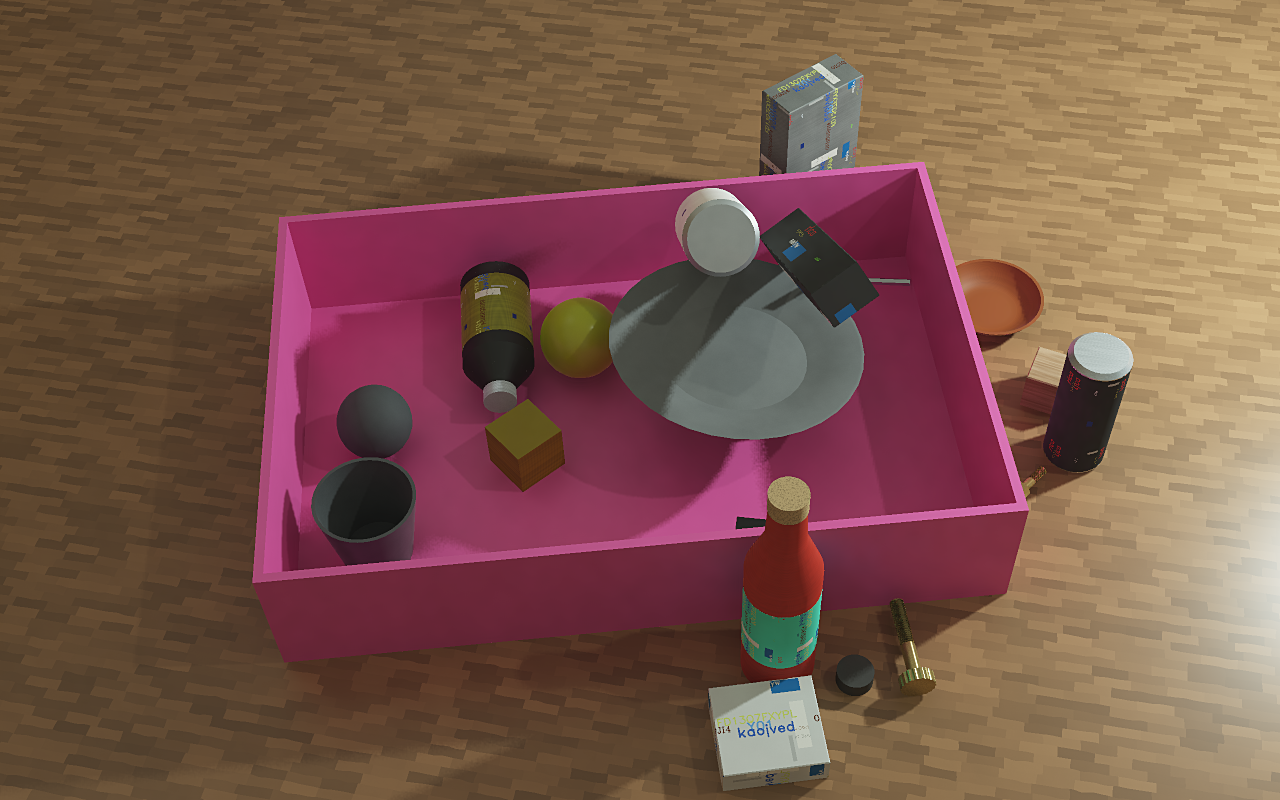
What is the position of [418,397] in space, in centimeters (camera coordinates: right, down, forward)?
(-20.5, -0.2, 148.4)

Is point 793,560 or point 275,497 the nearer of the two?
point 793,560

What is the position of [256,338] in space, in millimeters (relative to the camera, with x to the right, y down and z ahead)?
(-369, -59, 1541)

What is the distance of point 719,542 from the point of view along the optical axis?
4.055ft

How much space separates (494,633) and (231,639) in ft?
0.726

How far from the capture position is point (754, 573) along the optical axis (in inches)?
46.35

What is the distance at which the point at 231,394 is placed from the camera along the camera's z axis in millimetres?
1497

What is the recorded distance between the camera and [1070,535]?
1.368 metres

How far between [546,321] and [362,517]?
244 millimetres

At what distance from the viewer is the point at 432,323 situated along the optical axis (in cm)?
154.2

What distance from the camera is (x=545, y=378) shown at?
149.3 centimetres

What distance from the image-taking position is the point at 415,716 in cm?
127.8

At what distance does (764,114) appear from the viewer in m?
1.487

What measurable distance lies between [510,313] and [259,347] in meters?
0.258

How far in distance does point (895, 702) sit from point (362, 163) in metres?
0.815

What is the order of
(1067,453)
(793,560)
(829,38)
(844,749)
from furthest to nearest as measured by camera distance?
(829,38), (1067,453), (844,749), (793,560)

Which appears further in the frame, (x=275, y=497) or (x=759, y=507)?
(x=759, y=507)
